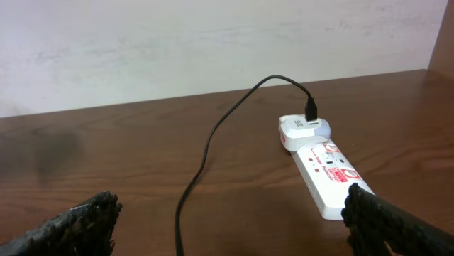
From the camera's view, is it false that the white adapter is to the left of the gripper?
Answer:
yes
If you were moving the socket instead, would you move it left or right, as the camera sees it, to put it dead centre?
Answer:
left
